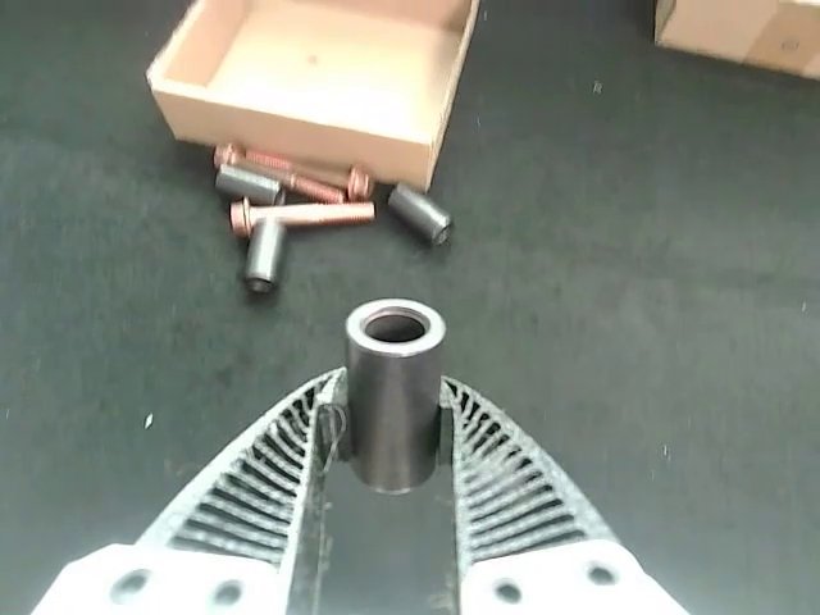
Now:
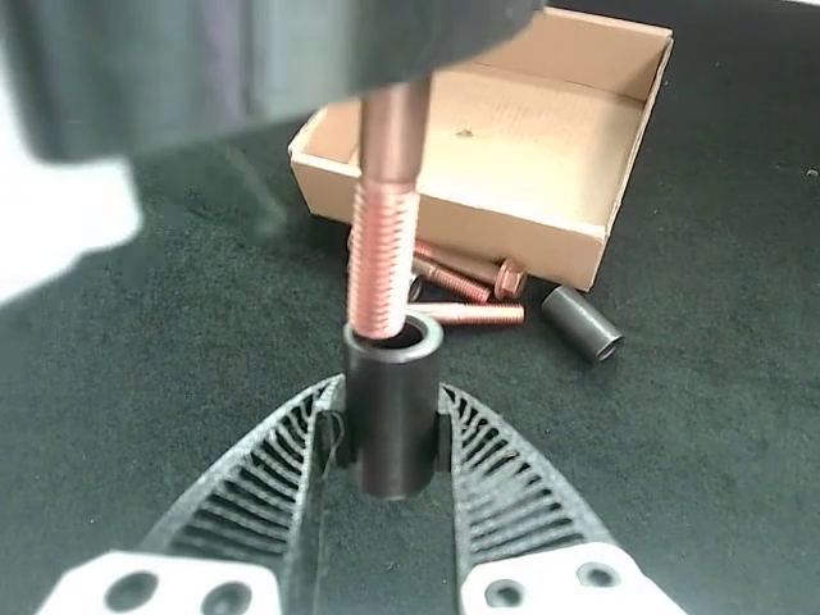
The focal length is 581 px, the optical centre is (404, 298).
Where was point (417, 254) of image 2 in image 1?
[279, 168]
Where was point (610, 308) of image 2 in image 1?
[444, 199]
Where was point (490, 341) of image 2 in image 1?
[349, 235]
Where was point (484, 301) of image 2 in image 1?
[340, 202]
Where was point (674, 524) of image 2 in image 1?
[495, 352]
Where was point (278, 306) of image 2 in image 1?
[156, 221]
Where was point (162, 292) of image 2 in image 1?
[36, 217]
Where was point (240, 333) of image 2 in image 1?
[121, 247]
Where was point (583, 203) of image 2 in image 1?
[419, 115]
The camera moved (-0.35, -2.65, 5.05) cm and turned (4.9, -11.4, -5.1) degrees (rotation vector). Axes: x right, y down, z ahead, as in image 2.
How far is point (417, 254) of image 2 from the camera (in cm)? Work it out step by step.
Same point in image 1: (279, 168)
Lens distortion: small
Corrected for the turn = (279, 168) rotated by (-4.9, 11.4, 5.1) degrees = (407, 216)
Parallax in y = 216 - 254 = -38 px
Pixels from centre = 216 - 298 = -82 px
Depth = (focal length * move down - pixels from centre * move ahead) / parallax = (581 * (-2.65) - (-82) * 5.05) / (-38) = (-1539.65 - (-414.1)) / (-38) = -1125.55 / (-38) = 29.6 cm
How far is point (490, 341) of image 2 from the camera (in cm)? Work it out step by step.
Same point in image 1: (349, 235)
Lens distortion: small
Corrected for the turn = (349, 235) rotated by (-4.9, 11.4, 5.1) degrees = (468, 285)
Parallax in y = 285 - 341 = -56 px
Pixels from centre = 285 - 298 = -13 px
Depth = (focal length * move down - pixels from centre * move ahead) / parallax = (581 * (-2.65) - (-13) * 5.05) / (-56) = (-1539.65 - (-65.65)) / (-56) = -1474 / (-56) = 26.3 cm
